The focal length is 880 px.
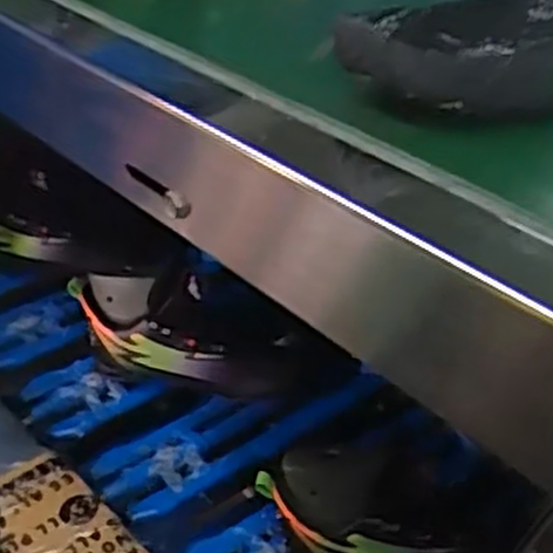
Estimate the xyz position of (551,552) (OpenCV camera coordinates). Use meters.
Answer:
(0.066, 0.067, 0.207)

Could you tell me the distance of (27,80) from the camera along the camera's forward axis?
0.582 meters

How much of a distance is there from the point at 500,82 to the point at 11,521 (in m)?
0.530

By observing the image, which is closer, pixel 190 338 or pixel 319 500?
pixel 319 500

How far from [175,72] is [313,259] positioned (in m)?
0.157

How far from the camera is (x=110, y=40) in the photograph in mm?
547

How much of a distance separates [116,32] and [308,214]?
0.731 feet

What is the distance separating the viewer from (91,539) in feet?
2.265

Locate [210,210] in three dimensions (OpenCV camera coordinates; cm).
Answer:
(-3.5, -3.3, 46.5)

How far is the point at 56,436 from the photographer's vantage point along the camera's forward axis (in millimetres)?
845

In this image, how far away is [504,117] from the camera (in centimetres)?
42.5

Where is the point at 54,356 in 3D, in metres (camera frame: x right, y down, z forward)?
(-0.242, 0.088, 0.944)

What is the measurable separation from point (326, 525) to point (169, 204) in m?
0.300

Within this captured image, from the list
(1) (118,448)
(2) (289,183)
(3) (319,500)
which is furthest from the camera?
(1) (118,448)

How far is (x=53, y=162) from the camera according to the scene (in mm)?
996

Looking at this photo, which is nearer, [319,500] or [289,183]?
[289,183]

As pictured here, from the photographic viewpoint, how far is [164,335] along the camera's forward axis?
0.845 metres

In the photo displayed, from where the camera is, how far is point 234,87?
0.477 m

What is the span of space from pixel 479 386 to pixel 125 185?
0.863 feet

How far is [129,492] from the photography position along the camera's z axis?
77.4 centimetres

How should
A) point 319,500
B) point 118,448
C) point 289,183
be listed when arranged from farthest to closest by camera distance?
point 118,448
point 319,500
point 289,183

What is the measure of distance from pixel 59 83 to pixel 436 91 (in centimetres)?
24.2
